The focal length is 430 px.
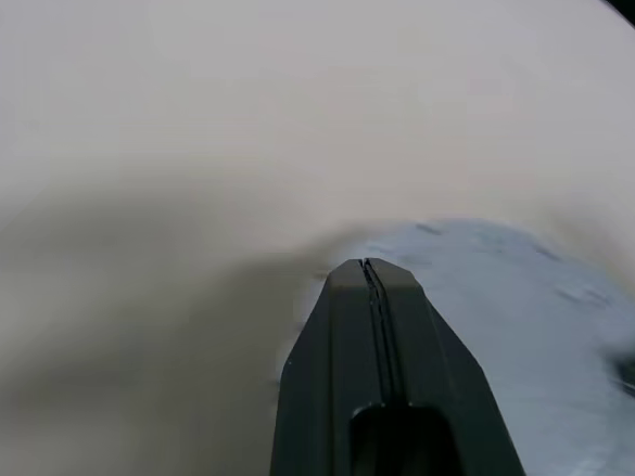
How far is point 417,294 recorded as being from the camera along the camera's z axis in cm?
7.1

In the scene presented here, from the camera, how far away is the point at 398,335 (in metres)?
0.063

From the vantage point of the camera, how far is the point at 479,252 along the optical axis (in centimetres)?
11.6

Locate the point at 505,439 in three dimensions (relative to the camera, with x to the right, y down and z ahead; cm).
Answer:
(2.4, 2.6, 5.4)

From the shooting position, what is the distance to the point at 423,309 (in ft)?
0.225

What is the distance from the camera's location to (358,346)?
0.204ft

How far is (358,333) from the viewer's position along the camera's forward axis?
0.211ft

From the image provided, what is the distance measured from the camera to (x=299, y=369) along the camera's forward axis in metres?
0.063

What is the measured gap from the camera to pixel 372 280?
0.077 m

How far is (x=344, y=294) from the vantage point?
0.072 meters

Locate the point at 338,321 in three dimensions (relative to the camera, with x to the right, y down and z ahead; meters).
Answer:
(0.003, 0.013, 0.066)
